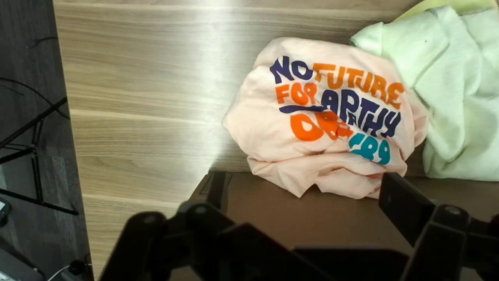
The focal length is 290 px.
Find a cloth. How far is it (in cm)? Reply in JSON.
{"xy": [324, 119], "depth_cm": 37.4}
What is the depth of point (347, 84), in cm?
37.1
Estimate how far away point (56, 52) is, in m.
1.266
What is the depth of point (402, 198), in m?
0.137
